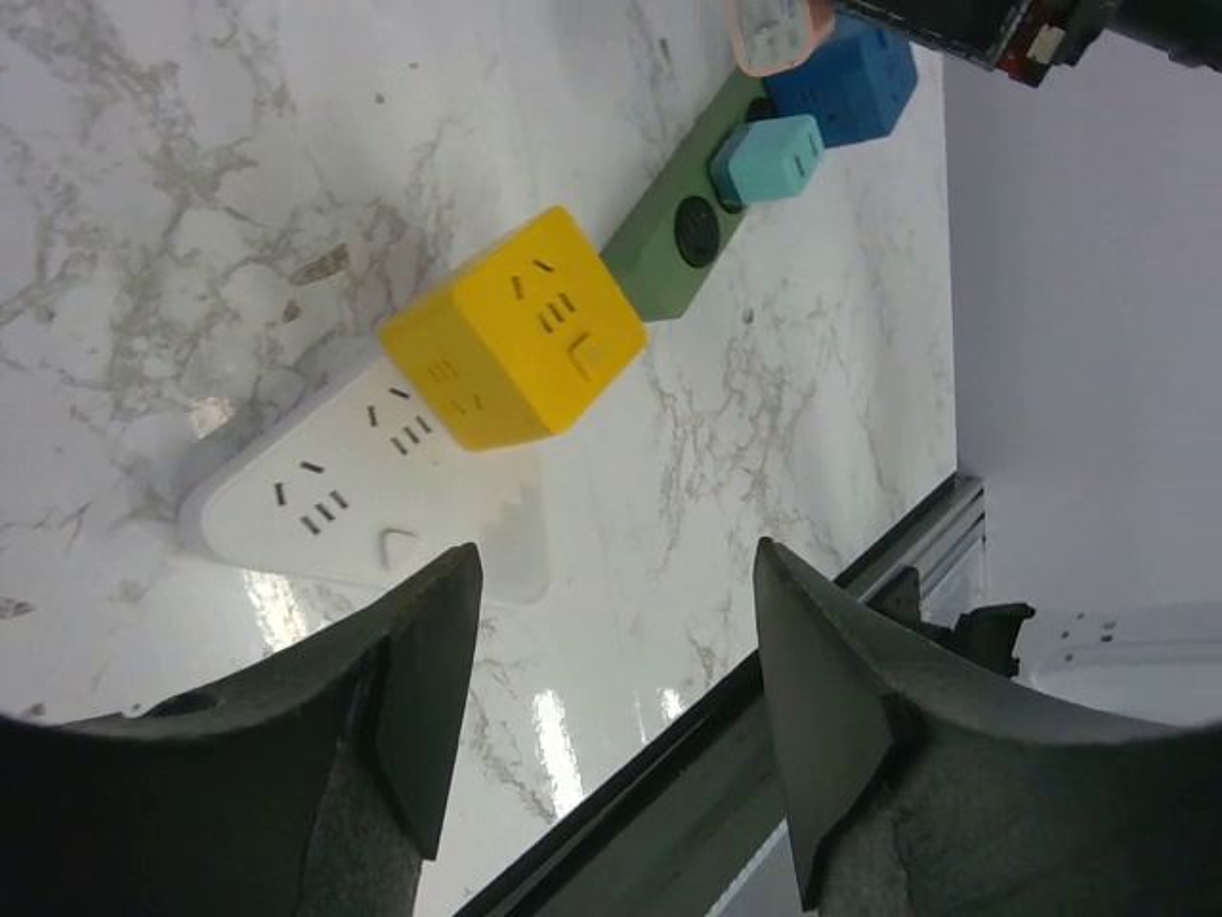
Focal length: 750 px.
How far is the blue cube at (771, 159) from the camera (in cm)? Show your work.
Real size: about 5.6 cm
Edge pixels: (712, 170), (821, 151)
Size in pixels = sqrt((821 - 712)^2 + (170 - 151)^2) = 111 px
Distance from the camera = focal length * real size / size in pixels = 750 * 5.6 / 111 = 37.8 cm
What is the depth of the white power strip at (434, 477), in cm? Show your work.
Real size: about 11.1 cm
Edge pixels: (246, 449), (540, 494)
Size in pixels = sqrt((540 - 246)^2 + (494 - 449)^2) = 297 px
Distance from the camera = focal length * real size / size in pixels = 750 * 11.1 / 297 = 28.0 cm
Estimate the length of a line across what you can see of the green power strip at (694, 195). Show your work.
Real size: about 5.1 cm
Edge pixels: (661, 173), (737, 224)
Size in pixels = sqrt((737 - 661)^2 + (224 - 173)^2) = 92 px
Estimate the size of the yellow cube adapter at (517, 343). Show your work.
Real size: about 8.0 cm
Edge pixels: (432, 406), (611, 276)
Size in pixels = sqrt((611 - 432)^2 + (406 - 276)^2) = 221 px
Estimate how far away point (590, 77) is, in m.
0.369
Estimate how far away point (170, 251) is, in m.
0.243
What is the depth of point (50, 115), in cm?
21.7
